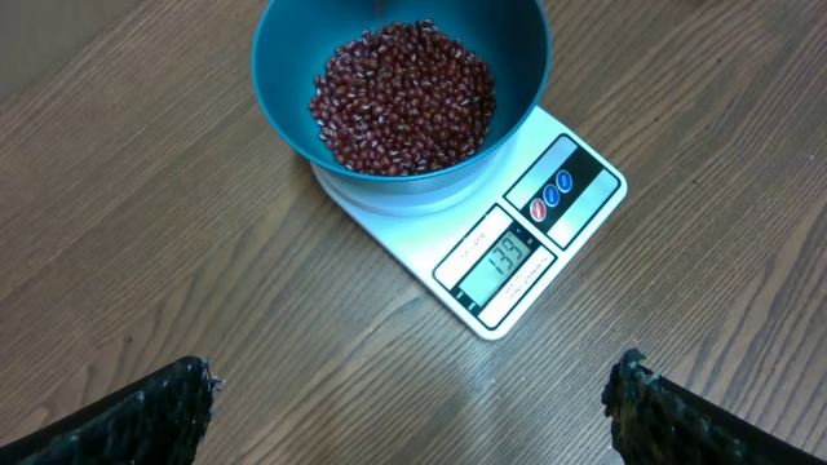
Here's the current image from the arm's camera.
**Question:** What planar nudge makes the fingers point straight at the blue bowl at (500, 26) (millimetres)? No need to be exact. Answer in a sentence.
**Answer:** Aiming the tool tip at the blue bowl without moving forward requires 55 mm right and 74 mm up.

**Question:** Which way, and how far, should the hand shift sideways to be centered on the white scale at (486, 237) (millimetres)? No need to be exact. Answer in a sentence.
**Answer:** The lateral move that lines the hand up with the white scale is 47 mm right.

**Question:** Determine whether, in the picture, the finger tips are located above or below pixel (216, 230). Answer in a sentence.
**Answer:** In the picture, the finger tips are below pixel (216, 230).

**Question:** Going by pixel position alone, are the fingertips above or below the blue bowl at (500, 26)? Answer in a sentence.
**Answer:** The fingertips appear below the blue bowl at (500, 26) in the picture.

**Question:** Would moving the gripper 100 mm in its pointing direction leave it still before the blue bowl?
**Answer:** yes

